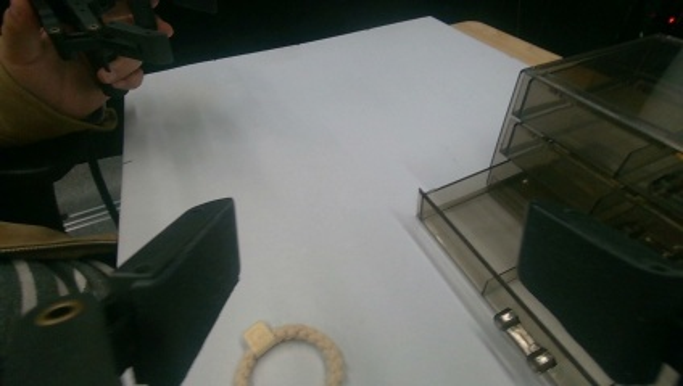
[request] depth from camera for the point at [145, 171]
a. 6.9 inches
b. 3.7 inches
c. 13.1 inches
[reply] c
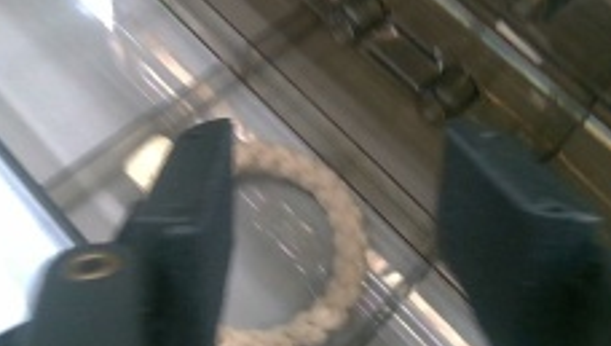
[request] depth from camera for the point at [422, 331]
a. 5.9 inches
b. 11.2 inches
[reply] a
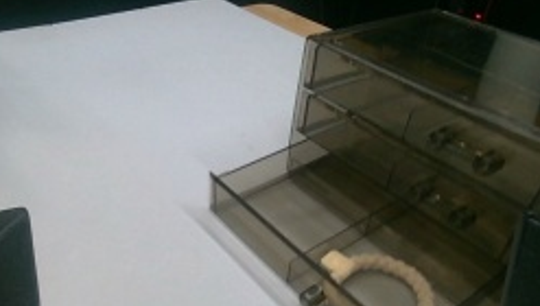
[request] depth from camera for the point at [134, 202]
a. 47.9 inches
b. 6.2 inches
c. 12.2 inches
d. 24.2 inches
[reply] c
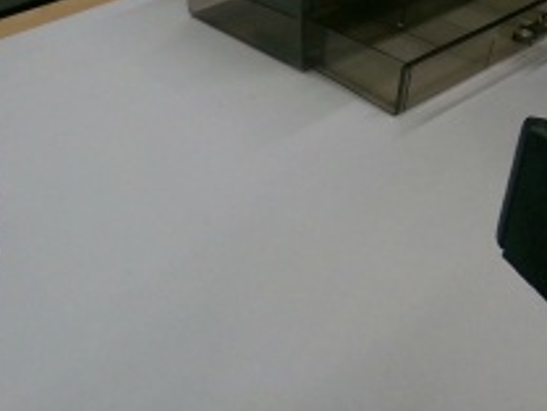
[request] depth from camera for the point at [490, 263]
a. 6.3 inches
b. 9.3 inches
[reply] b
